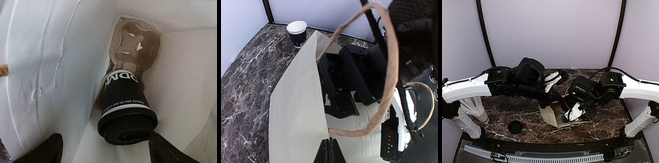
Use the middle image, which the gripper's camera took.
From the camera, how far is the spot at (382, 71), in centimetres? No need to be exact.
~11 centimetres
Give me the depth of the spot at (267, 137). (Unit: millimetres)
~330 millimetres
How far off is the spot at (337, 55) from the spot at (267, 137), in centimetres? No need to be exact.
~37 centimetres
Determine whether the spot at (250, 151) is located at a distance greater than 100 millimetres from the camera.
Yes
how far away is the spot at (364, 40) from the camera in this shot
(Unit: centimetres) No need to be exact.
~58 centimetres
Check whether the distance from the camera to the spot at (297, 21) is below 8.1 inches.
No
